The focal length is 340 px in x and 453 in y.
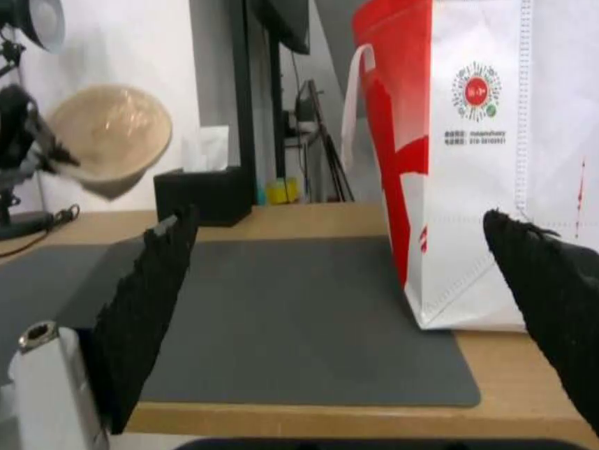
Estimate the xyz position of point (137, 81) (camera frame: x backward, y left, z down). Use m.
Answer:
(-0.974, 0.460, -0.308)

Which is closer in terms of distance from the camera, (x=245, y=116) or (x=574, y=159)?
(x=574, y=159)

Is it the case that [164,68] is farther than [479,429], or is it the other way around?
[164,68]

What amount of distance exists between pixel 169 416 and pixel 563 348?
335 mm

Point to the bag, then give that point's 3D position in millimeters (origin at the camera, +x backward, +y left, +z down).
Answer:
(506, 140), at (-337, -213, -65)

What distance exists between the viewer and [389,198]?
1.370 ft

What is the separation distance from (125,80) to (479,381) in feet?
3.382

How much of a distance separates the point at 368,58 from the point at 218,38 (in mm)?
800

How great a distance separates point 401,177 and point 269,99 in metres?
1.225

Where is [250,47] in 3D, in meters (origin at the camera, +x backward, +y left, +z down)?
(-1.235, 0.176, -0.489)

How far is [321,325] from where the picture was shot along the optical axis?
42.7 centimetres

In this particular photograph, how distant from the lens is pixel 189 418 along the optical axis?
1.088ft

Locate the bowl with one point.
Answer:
[109,137]

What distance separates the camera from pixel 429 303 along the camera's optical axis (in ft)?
1.241

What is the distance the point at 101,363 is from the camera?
0.077 metres

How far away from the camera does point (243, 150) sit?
1071 mm

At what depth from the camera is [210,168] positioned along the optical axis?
0.866m

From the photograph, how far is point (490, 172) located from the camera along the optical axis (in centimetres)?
34.4
